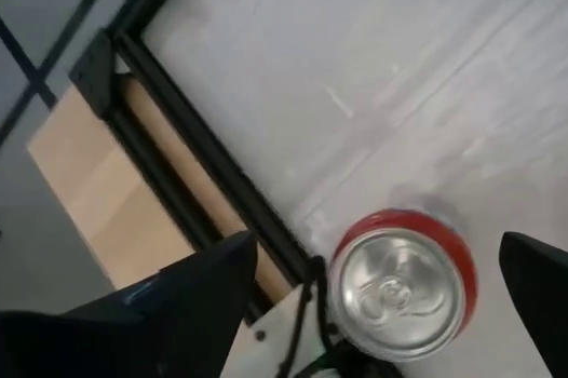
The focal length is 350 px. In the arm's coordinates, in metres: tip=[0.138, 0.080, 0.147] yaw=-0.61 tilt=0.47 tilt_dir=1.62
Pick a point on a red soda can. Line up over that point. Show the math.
Red soda can: pixel (403, 289)
Where the gripper would land: (389, 233)
Offset right in the picture ≈ 0.006 m
Offset up in the picture ≈ -0.023 m
Picture right, in the arm's axes = (cos(yaw), sin(yaw)) = (cos(-0.61), sin(-0.61)) = (0.820, -0.573)
Picture up, in the arm's axes = (-sin(yaw), cos(yaw)) = (0.573, 0.820)
Move = offset right × picture right + offset up × picture up = 0.006 × (0.820, -0.573) + (-0.023) × (0.573, 0.820) = (-0.008, -0.022) m
New position = tip + move = (0.138, 0.080) + (-0.008, -0.022) = (0.130, 0.058) m
Length of the move = √((-0.008)² + (-0.022)²) = 0.023 m
Already lined up (within 0.02 m)? 0.023 ≥ 0.02, so no
